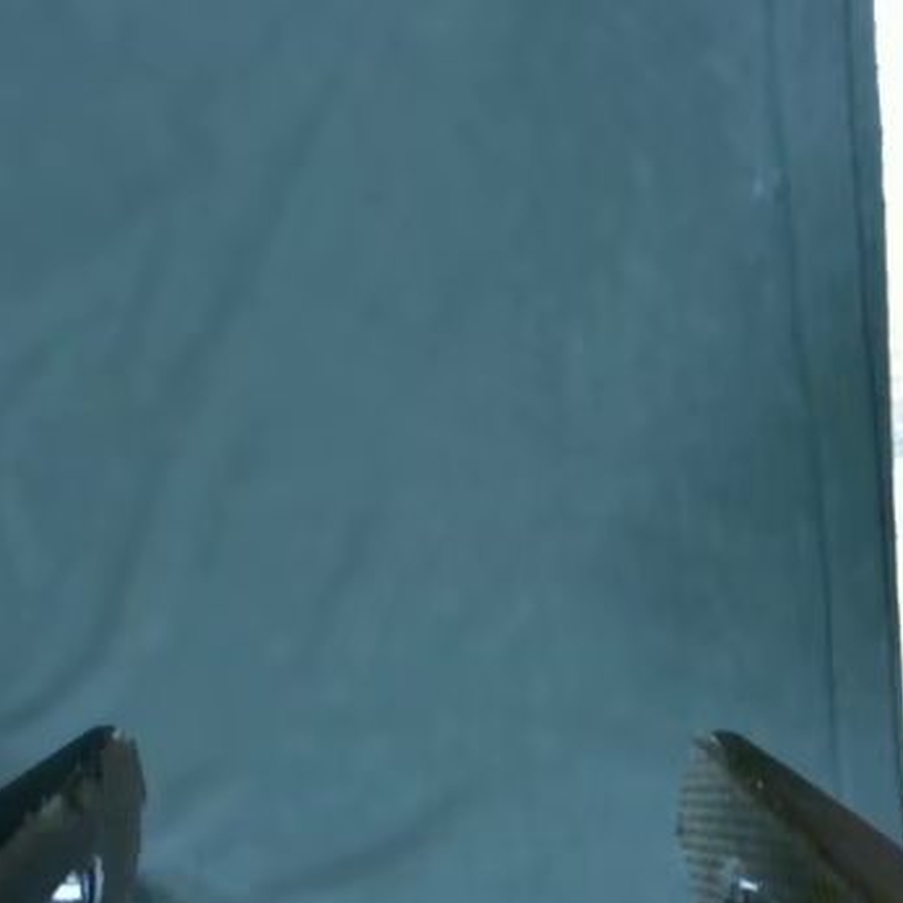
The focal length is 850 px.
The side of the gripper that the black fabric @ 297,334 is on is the left.
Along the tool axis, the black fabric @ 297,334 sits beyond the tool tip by 9.4 in.
